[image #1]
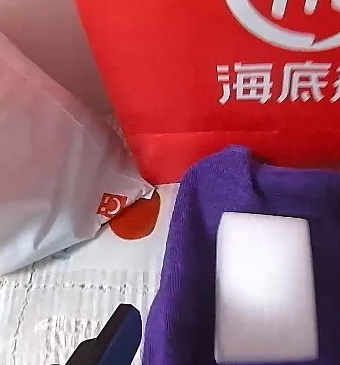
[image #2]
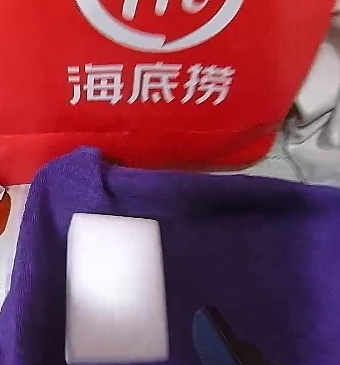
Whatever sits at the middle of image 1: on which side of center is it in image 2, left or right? Left.
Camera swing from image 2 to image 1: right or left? Left.
